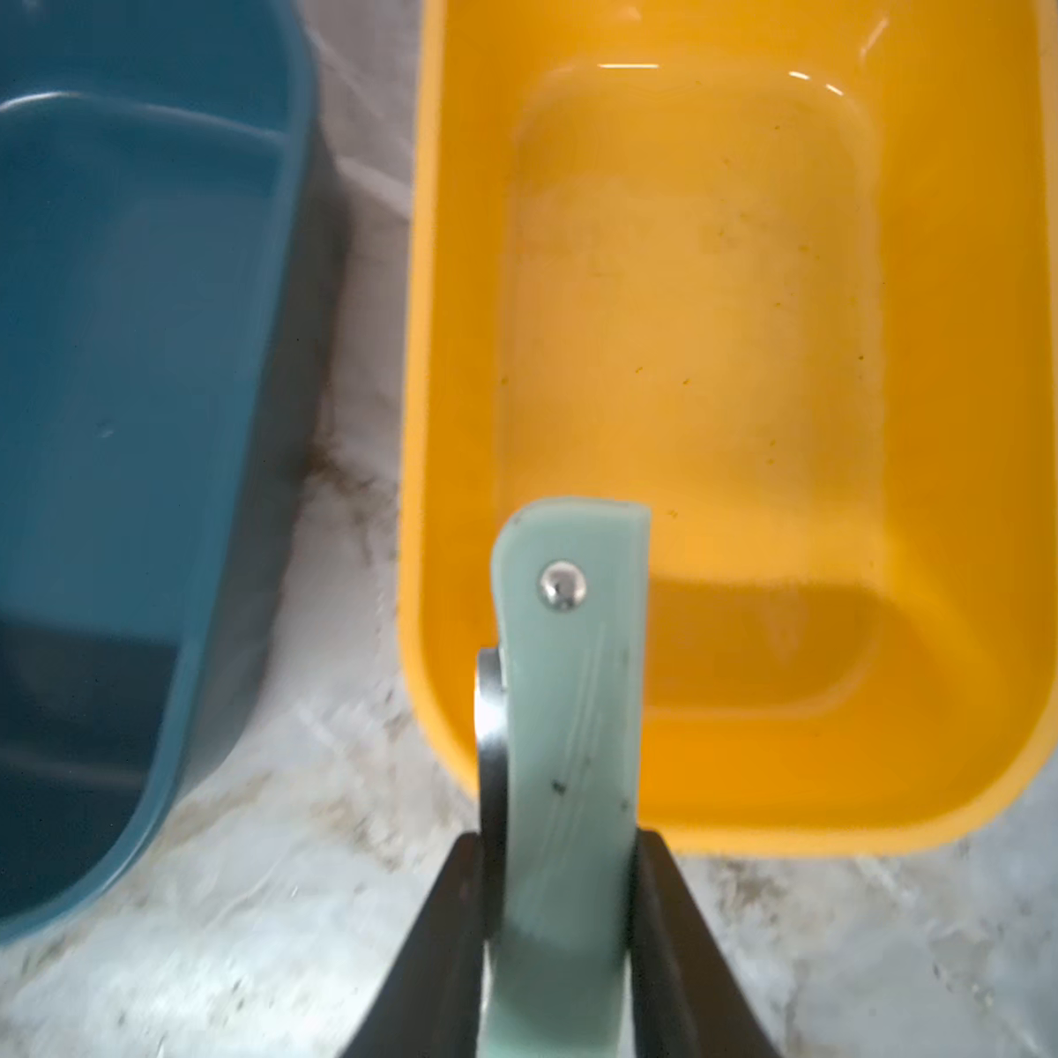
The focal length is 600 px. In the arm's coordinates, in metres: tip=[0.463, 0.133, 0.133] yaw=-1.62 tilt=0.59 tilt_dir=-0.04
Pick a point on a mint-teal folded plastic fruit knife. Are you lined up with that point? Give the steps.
Mint-teal folded plastic fruit knife: at (563, 697)
Where the gripper would land: (562, 864)
Offset right in the picture: about 0.001 m
Offset up in the picture: about 0.026 m
Picture right, in the arm's axes = (cos(yaw), sin(yaw)) = (cos(-1.62), sin(-1.62)) = (-0.049, -0.999)
Picture up, in the arm's axes = (-sin(yaw), cos(yaw)) = (0.999, -0.049)
Move = offset right * picture right + offset up * picture up = 0.001 * (-0.049, -0.999) + 0.026 * (0.999, -0.049) = (0.026, -0.002) m
Goal = tip + move = (0.463, 0.133) + (0.026, -0.002) = (0.489, 0.131) m
Length of the move = sqrt(0.026^2 + (-0.002)^2) = 0.026 m
Lined up (within 0.02 m)? 0.026 >= 0.02, so no
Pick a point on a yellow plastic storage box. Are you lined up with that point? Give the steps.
Yellow plastic storage box: at (1044, 459)
Where the gripper would land: (562, 864)
Offset right in the picture: about 0.120 m
Offset up in the picture: about 0.073 m
Picture right, in the arm's axes = (cos(yaw), sin(yaw)) = (cos(-1.62), sin(-1.62)) = (-0.049, -0.999)
Picture up, in the arm's axes = (-sin(yaw), cos(yaw)) = (0.999, -0.049)
Move = offset right * picture right + offset up * picture up = 0.120 * (-0.049, -0.999) + 0.073 * (0.999, -0.049) = (0.067, -0.123) m
Goal = tip + move = (0.463, 0.133) + (0.067, -0.123) = (0.530, 0.010) m
Length of the move = sqrt(0.067^2 + (-0.123)^2) = 0.140 m
Lined up (within 0.02 m)? 0.140 >= 0.02, so no
